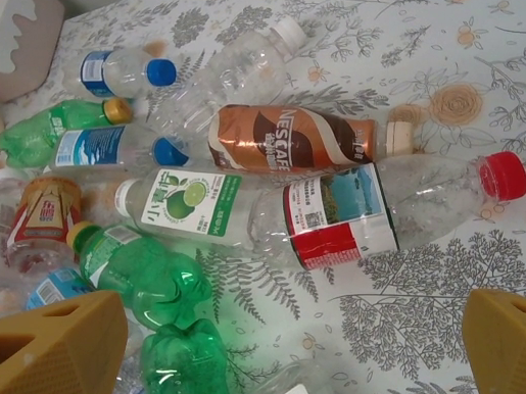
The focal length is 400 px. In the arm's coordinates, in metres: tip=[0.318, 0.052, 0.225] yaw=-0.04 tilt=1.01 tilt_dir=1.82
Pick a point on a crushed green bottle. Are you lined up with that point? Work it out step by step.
Crushed green bottle: pixel (183, 360)
Spot straight below the gripper: (427, 350)
Offset right in the picture: about -0.159 m
Offset up in the picture: about -0.005 m
Picture right, in the arm's axes = (cos(yaw), sin(yaw)) = (cos(-0.04), sin(-0.04)) = (0.999, -0.040)
Picture up, in the arm's axes = (-sin(yaw), cos(yaw)) = (0.040, 0.999)
Move = offset right * picture right + offset up * picture up = -0.159 * (0.999, -0.040) + (-0.005) * (0.040, 0.999) = (-0.159, 0.001) m
New position = tip + move = (0.318, 0.052) + (-0.159, 0.001) = (0.159, 0.053) m
Length of the move = sqrt((-0.159)^2 + 0.001^2) = 0.159 m
Lined up (within 0.02 m)? 0.159 >= 0.02, so no
